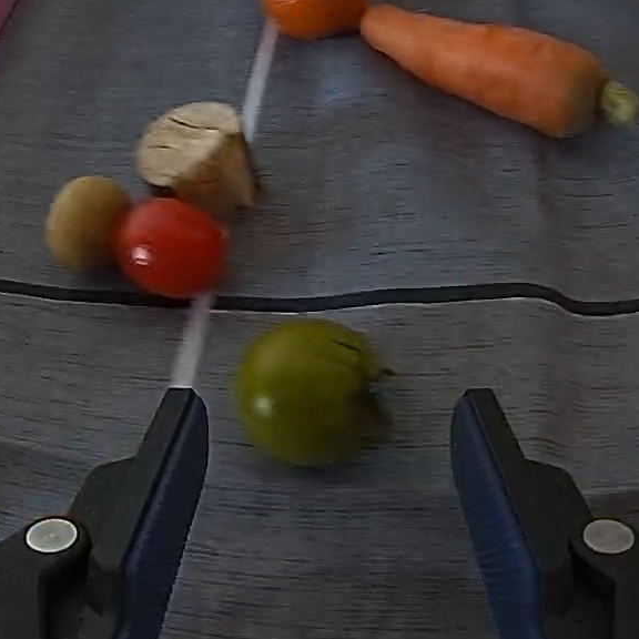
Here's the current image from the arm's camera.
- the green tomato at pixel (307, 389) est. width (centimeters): 3.0
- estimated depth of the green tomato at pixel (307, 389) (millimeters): 135
